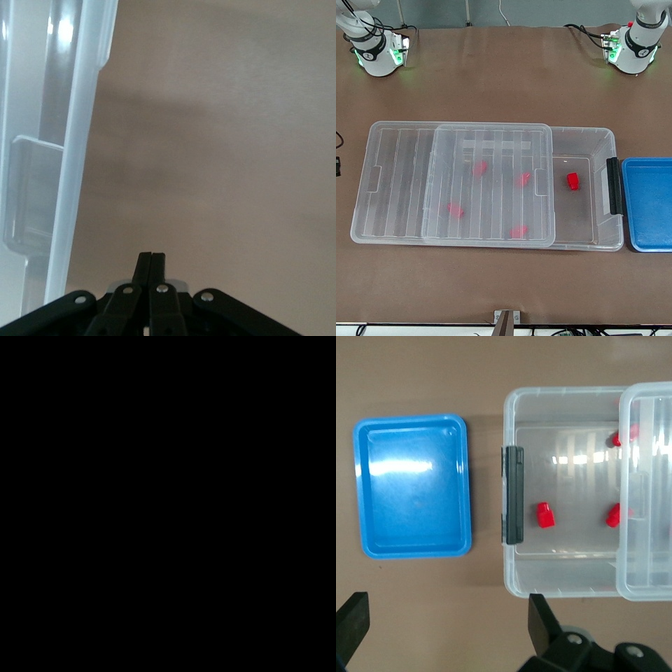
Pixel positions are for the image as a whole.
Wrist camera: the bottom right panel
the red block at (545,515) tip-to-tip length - 6.1 cm
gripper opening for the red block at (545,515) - 3.8 cm
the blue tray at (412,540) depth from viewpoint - 67.4 cm
